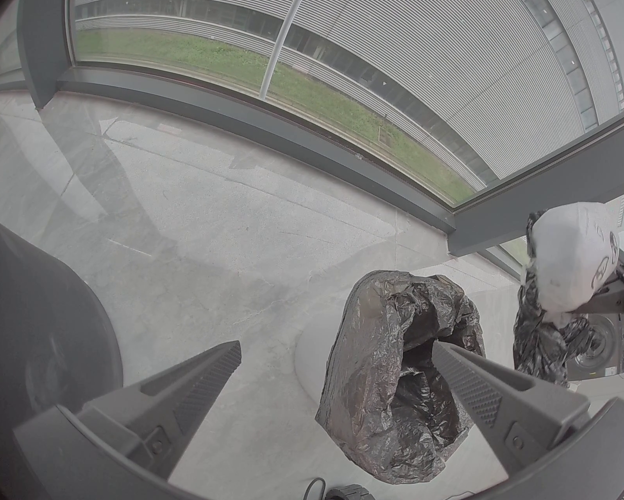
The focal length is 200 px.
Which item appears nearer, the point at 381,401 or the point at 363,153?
the point at 381,401

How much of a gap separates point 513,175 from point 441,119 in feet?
1.075

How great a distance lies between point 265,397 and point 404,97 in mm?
658

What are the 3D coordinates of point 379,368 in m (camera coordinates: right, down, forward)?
(0.053, 0.097, 0.145)

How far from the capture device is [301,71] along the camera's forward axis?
1.126 ft

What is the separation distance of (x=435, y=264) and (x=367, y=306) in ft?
1.756

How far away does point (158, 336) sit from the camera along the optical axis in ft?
0.906

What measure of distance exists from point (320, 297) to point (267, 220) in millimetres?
189

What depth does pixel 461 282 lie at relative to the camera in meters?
0.617

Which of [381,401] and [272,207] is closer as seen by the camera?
[381,401]

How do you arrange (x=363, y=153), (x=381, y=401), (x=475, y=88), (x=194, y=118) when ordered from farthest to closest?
(x=363, y=153)
(x=194, y=118)
(x=475, y=88)
(x=381, y=401)

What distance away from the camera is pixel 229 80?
14.81 inches

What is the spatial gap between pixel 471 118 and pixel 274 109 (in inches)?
18.80

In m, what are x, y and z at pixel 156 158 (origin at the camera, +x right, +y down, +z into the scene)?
(-0.327, -0.185, 0.346)

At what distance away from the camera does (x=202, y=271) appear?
1.099 ft

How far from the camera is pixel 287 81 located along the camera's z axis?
0.370 metres

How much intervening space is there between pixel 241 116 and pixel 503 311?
4.275 feet

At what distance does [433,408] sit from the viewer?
212 mm

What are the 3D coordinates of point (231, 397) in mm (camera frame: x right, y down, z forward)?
(-141, 248, 291)

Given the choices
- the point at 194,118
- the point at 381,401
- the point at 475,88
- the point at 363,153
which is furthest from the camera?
the point at 363,153

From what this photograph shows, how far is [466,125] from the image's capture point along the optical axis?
354 mm

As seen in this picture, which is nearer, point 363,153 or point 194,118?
point 194,118

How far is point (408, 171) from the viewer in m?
0.543
